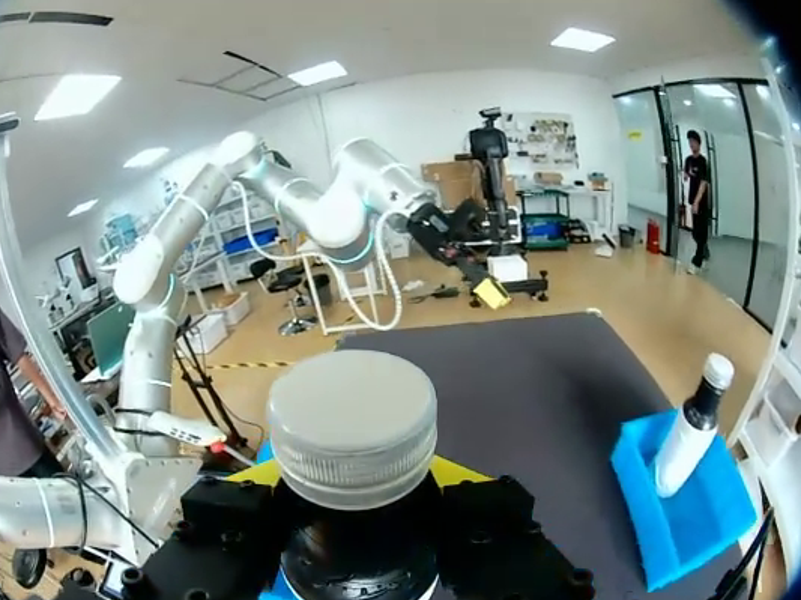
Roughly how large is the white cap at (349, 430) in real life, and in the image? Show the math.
Actual size ≈ 4.1 cm
Endpoints: (271, 430), (435, 430)
Apparent size = 435 - 271 = 164 px
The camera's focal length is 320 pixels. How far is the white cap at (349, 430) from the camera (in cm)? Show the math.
Distance = focal length · actual size / apparent size = 320 · 4.1 / 164 = 8.0 cm
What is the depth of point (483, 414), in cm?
49.3
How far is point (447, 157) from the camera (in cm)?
358.0
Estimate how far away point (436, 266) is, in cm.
342.3
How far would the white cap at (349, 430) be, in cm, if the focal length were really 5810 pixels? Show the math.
Distance = focal length · actual size / apparent size = 5810 · 4.1 / 164 = 145.2 cm
